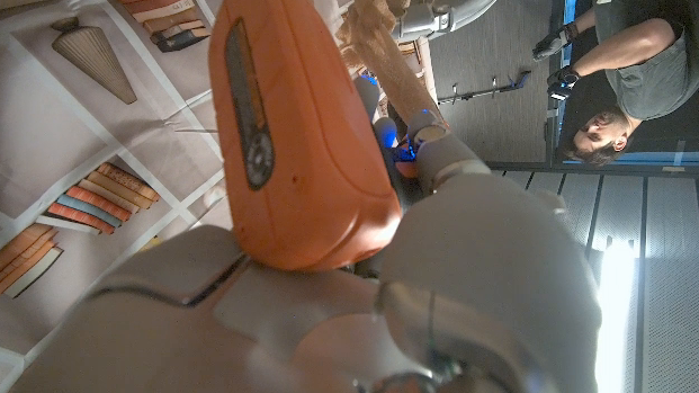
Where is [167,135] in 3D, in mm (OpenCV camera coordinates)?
(-401, -123, 567)

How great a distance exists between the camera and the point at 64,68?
0.45 m

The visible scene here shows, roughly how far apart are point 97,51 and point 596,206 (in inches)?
87.13

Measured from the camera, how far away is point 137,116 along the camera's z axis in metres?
0.54

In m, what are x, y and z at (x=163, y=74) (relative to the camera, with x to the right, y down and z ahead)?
(-0.391, -0.236, 0.548)

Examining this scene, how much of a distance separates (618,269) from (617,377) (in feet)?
1.63

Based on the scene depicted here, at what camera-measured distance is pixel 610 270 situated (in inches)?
44.75

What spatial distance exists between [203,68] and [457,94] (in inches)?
76.64

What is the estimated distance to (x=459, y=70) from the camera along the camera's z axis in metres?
1.93

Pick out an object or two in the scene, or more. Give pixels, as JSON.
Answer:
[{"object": "tan adhesive wrap", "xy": [377, 42]}]

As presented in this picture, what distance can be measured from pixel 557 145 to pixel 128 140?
2.30 meters

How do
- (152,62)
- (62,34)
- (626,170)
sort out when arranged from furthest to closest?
(626,170) > (152,62) > (62,34)

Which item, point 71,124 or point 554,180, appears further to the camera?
point 554,180

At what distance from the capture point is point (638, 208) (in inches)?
53.81

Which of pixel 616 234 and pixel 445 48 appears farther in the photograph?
pixel 445 48

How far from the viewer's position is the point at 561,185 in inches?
67.41

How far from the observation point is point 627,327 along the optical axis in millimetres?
954

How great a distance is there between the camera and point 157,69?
539 mm
